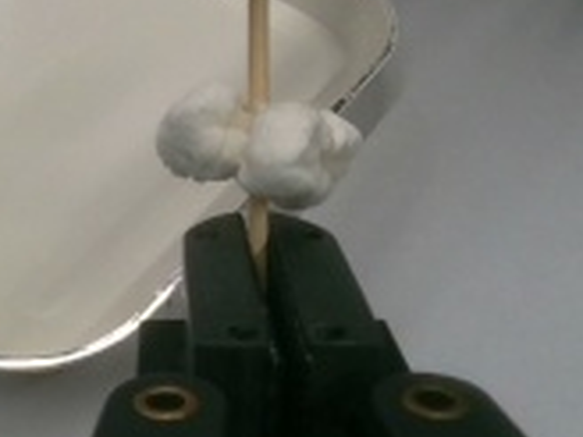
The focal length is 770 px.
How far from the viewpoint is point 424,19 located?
239 mm

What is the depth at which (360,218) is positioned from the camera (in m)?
0.189

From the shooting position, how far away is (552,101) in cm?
22.7

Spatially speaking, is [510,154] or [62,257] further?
[510,154]

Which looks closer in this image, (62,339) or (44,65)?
(62,339)

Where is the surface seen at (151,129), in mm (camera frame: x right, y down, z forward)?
(-35, -22, 190)

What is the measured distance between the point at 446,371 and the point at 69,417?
7.9 cm

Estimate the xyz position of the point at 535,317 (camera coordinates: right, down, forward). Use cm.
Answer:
(5.3, 2.2, 18.2)

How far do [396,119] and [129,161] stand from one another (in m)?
0.073

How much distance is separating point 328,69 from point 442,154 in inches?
1.50

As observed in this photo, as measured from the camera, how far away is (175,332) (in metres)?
0.090

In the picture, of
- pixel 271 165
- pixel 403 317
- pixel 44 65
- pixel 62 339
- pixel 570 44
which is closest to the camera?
pixel 271 165

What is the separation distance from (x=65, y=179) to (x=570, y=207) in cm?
12.5

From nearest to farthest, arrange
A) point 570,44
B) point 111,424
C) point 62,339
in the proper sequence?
point 111,424 → point 62,339 → point 570,44

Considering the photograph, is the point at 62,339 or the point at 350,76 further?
the point at 350,76

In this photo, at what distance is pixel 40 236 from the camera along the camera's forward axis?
0.166 m

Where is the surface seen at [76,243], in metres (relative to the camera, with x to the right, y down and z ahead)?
(-0.048, 0.006, 0.167)

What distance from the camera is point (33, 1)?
0.687 ft

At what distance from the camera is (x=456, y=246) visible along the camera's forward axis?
0.190 meters

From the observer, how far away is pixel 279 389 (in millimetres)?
84

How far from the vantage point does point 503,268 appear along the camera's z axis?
189mm

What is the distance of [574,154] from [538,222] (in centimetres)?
2.8

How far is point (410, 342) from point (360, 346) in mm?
96
